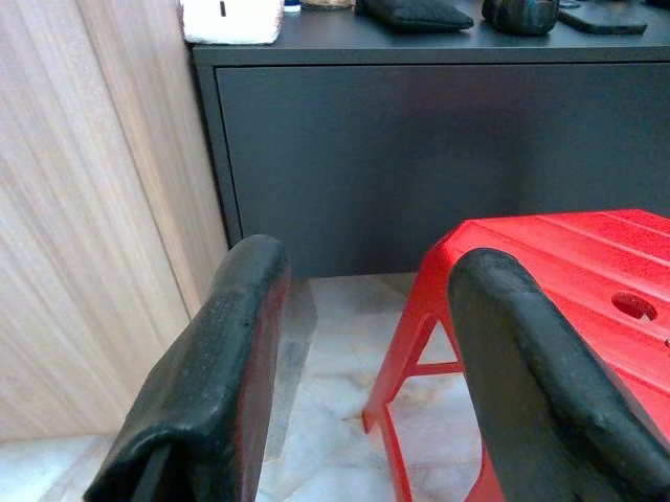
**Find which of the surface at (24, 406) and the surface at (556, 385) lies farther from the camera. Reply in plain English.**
I think the surface at (24, 406).

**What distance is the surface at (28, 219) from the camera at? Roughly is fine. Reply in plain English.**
That's 35 cm.

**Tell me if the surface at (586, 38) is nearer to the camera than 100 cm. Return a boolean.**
True

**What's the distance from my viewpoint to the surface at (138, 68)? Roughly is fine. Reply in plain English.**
Close to 31 cm.

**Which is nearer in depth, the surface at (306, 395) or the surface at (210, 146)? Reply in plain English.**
The surface at (210, 146) is closest.

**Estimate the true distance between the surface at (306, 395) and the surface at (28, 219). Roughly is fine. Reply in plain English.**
Around 54 cm.

